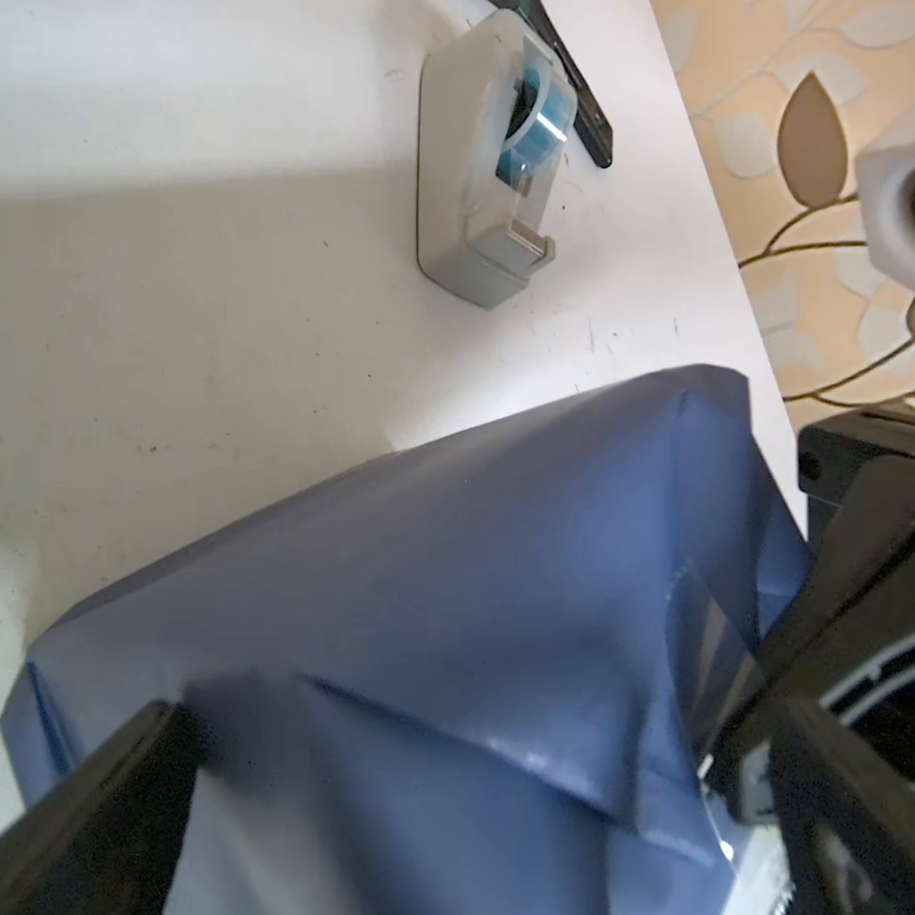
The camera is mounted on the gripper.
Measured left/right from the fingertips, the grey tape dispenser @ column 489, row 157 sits 0.5 cm to the right.
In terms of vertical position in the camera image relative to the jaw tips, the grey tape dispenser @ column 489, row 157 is further up.
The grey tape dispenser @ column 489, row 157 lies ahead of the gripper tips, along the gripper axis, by 22.1 cm.
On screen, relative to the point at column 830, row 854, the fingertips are higher.
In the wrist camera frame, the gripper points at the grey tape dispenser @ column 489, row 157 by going up.
